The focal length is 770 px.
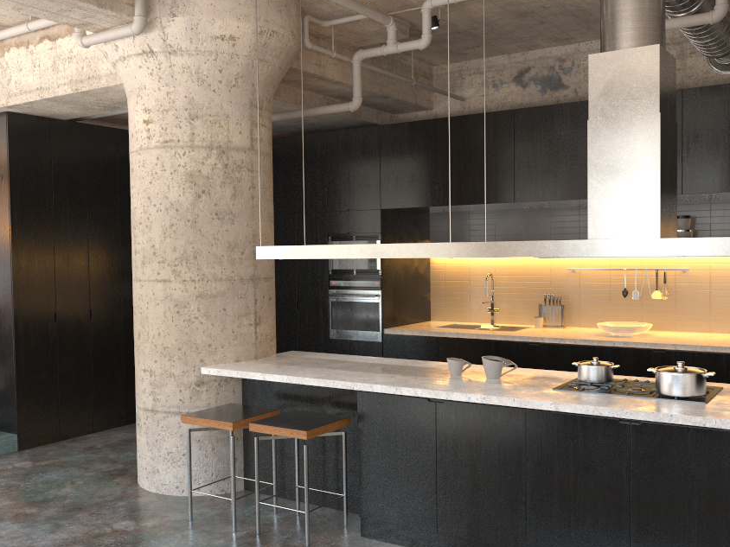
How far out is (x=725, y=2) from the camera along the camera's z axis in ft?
15.8

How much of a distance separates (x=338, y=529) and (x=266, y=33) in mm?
3432

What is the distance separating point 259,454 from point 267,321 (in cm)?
99

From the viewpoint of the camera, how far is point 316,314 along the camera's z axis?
8277 mm

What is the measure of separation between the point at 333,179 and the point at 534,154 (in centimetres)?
224

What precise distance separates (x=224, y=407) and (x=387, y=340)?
2828 millimetres

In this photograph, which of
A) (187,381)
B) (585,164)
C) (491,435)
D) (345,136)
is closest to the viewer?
(491,435)

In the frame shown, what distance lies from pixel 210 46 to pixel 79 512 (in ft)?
10.9

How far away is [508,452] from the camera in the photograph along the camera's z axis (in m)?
4.10

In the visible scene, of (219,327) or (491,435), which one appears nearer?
(491,435)

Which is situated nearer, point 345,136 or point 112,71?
point 112,71

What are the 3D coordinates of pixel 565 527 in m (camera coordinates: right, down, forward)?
(1.04, 1.32, 3.93)

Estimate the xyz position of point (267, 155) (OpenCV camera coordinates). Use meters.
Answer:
(-0.74, -0.90, 5.87)

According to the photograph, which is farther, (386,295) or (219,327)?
(386,295)

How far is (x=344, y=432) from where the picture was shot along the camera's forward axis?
4836 mm

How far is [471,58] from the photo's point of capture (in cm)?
820

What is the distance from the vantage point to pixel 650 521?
3686mm

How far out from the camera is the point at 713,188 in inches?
237

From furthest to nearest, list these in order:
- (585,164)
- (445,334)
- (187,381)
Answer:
(445,334) → (585,164) → (187,381)

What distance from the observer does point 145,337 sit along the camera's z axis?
18.5ft

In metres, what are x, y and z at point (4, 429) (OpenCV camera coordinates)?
(-3.26, 1.41, 7.01)

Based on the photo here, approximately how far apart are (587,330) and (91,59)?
16.4 ft

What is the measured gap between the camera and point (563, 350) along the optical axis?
6.75 meters
